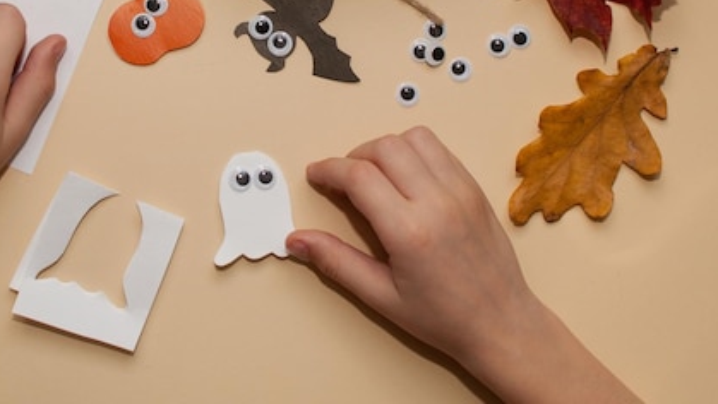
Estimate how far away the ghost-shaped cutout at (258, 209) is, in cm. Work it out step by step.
Edge pixels: (258, 151), (251, 261)
True size ~ 4.3 cm
Size in the image = sqrt((258 - 251)**2 + (261 - 151)**2) = 110 px
Focal length ~ 1150 px
Depth = focal length * true size / size in the image = 1150 * 4.3 / 110 = 45.0 cm
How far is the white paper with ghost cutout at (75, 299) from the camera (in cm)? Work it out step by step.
Edge pixels: (114, 191), (59, 330)
True size ~ 5.8 cm
Size in the image = sqrt((114 - 59)**2 + (330 - 191)**2) = 149 px
Depth = focal length * true size / size in the image = 1150 * 5.8 / 149 = 44.8 cm
